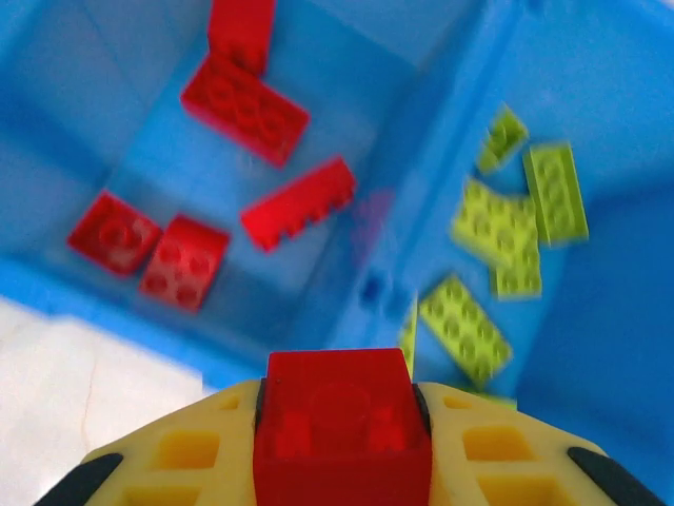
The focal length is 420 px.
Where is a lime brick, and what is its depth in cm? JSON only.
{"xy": [549, 162], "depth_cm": 27.1}
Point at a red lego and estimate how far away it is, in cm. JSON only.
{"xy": [326, 189], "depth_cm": 21.9}
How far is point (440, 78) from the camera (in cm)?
17.6
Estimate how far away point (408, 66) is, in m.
0.27
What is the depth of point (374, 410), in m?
0.07
